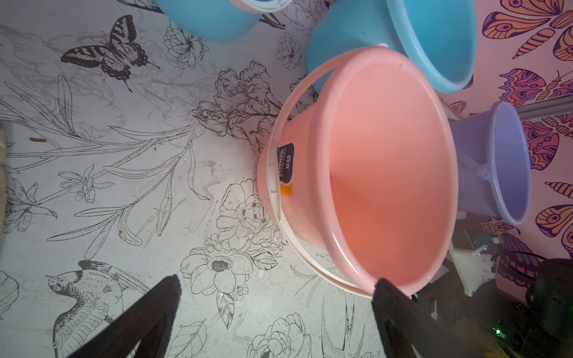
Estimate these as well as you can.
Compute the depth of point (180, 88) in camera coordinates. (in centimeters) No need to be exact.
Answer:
It's roughly 27 centimeters from the lens.
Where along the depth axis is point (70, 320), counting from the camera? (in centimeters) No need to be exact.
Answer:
21 centimeters, roughly.
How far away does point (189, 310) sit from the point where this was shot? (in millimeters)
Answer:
Approximately 258 millimeters.
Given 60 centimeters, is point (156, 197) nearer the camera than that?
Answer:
Yes
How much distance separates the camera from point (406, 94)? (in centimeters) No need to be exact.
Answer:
About 22 centimeters.
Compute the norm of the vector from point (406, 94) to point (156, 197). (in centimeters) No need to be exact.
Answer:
Approximately 31 centimeters.
